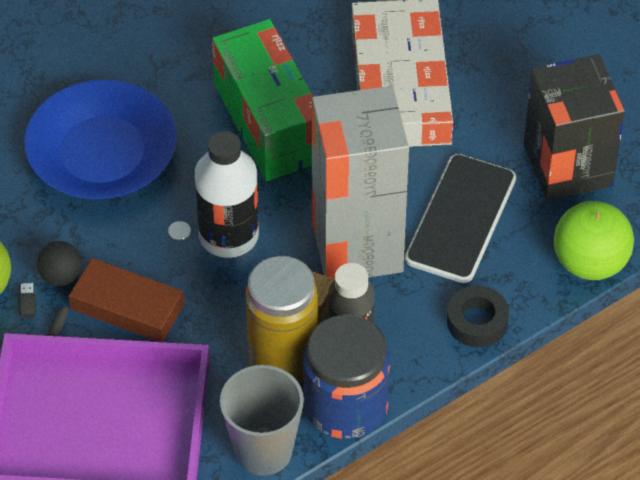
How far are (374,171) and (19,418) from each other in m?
0.396

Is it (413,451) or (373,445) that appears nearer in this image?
(373,445)

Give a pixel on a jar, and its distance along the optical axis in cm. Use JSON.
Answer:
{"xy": [280, 313], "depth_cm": 222.3}

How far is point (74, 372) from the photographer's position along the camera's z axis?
91.79 inches

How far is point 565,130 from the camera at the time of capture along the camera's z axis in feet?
7.758

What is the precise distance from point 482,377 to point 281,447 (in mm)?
231

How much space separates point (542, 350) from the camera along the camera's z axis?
10.665ft

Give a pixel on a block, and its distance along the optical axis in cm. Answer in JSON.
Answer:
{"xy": [126, 300], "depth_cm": 235.3}

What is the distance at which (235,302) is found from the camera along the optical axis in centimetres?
238.1

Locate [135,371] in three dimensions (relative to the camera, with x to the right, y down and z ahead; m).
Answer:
(-0.171, 0.122, 2.332)

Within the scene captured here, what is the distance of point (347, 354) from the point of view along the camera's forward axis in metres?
2.228

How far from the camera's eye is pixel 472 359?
2343 millimetres

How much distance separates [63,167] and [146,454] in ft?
1.115

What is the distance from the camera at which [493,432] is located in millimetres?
3178

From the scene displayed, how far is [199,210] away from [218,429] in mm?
217

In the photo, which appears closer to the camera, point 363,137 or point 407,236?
point 363,137

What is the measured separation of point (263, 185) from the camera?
8.079ft

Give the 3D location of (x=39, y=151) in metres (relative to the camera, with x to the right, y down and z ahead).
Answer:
(-0.275, -0.087, 2.469)
